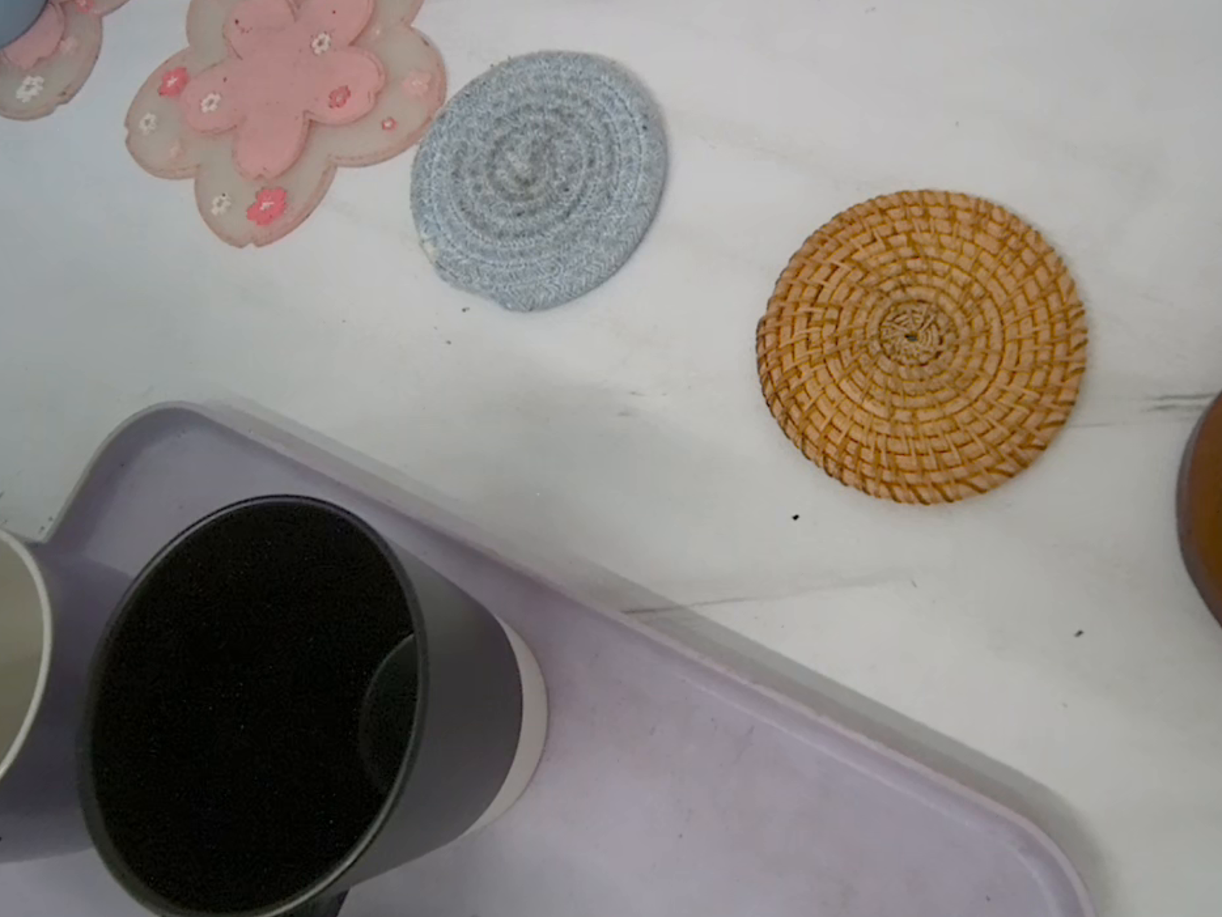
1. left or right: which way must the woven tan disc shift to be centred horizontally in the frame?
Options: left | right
left
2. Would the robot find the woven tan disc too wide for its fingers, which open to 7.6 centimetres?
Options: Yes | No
Yes
